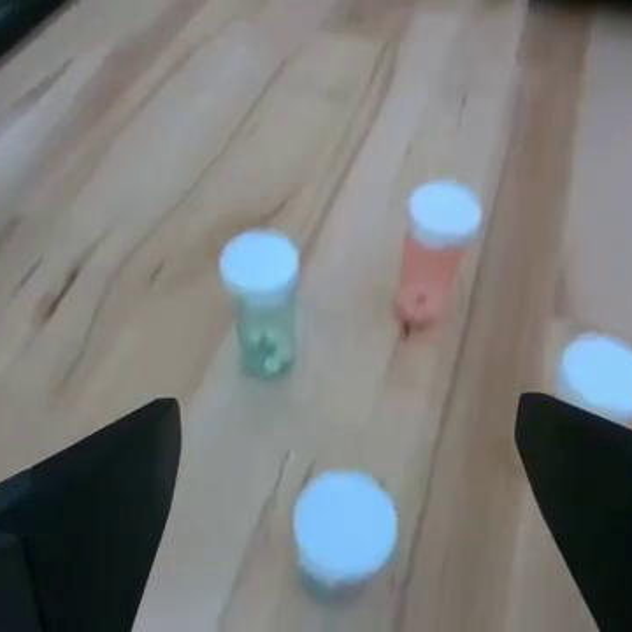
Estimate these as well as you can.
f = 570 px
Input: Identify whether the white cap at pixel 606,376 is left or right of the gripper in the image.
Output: Right
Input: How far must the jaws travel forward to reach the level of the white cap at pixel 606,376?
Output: About 0.054 metres
